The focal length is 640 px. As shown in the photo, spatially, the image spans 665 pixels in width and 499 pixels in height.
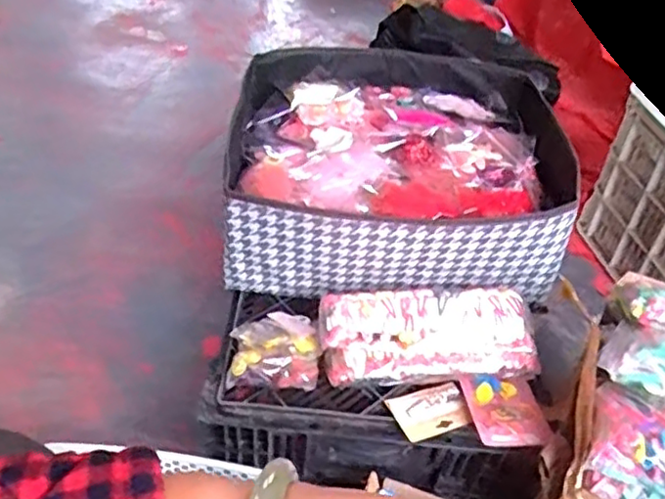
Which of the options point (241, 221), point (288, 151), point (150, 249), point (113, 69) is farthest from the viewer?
point (113, 69)

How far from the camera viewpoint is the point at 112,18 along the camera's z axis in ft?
5.65

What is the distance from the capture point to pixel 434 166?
30.28 inches

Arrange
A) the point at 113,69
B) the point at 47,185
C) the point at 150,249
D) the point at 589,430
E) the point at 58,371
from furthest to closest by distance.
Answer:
the point at 113,69 → the point at 47,185 → the point at 150,249 → the point at 58,371 → the point at 589,430

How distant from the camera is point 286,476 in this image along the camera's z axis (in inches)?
10.94

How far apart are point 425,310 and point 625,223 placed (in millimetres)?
587

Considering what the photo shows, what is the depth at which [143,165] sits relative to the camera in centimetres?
138.1

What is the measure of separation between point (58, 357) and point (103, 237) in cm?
29.2

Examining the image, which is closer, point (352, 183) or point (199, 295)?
point (352, 183)

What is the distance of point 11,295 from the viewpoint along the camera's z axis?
41.52 inches

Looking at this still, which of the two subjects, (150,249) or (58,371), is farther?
(150,249)

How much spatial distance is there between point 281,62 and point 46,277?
21.33 inches

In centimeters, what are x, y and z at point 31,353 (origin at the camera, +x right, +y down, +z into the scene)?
(-45.0, 15.6, 96.3)

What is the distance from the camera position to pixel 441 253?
71.3 centimetres

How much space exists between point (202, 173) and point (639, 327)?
2.940 ft

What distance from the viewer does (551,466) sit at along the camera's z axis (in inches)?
24.22

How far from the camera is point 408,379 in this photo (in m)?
0.72

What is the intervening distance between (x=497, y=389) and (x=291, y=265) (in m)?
0.27

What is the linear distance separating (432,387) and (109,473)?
1.676 feet

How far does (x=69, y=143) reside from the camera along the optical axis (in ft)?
4.69

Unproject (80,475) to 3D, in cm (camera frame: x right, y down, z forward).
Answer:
(-10.3, 9.2, 26.3)

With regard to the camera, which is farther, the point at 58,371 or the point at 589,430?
the point at 58,371

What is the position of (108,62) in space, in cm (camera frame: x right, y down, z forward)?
(-56.7, -47.3, 162.4)
